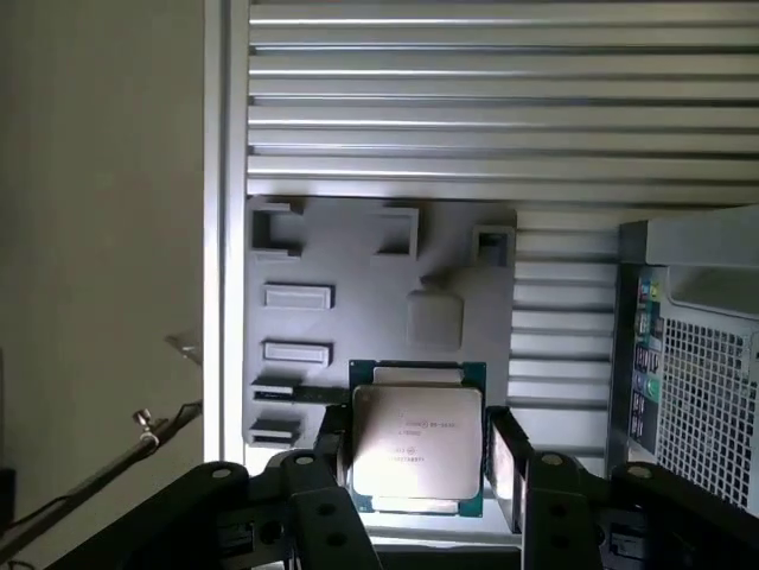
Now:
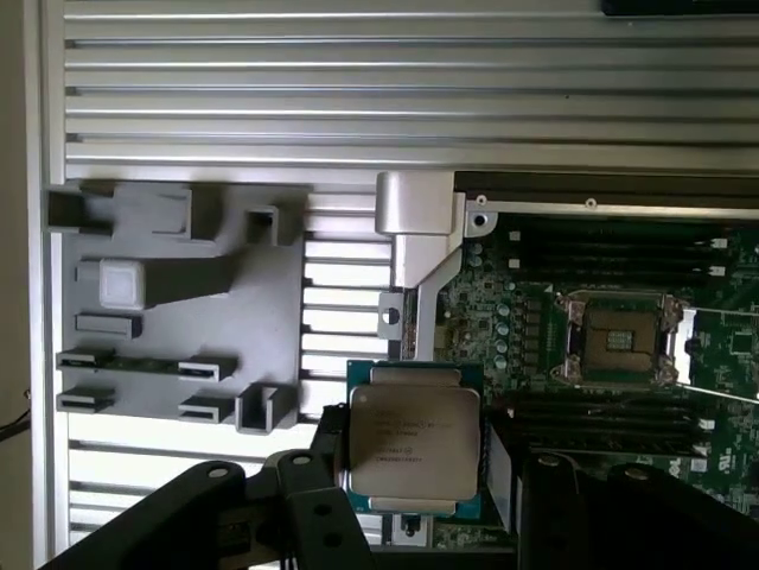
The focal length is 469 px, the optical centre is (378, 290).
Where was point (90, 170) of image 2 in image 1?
[276, 185]
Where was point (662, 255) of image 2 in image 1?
out of view
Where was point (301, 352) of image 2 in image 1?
[508, 377]
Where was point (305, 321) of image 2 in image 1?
[512, 346]
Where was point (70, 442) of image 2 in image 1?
hidden
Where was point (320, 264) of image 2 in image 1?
[528, 286]
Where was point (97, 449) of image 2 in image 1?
hidden
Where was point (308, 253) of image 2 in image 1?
[518, 274]
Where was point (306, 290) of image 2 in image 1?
[514, 313]
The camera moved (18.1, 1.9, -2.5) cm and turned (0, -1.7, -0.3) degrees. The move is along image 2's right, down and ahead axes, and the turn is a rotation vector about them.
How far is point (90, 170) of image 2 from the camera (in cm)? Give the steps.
Match in image 1: (276, 185)
Lens distortion: small
With the camera's turn undone = (276, 185) rotated by (0, 1.7, 0.3) degrees = (291, 185)
Parallax in x = 291 − 90 = 201 px
Pixels from centre = 291 − 378 = -87 px
Depth = (focal length × move right − pixels from centre × move ahead) ÷ parallax = (469 × 18.1 − (-87) × (-2.5)) ÷ 201 = (8488.9 − 217.5) ÷ 201 = 8271.4 ÷ 201 = 41.2 cm
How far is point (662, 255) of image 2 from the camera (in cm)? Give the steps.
Match in image 1: out of view, so can't triangulate
Depth ≈ 35.3 cm
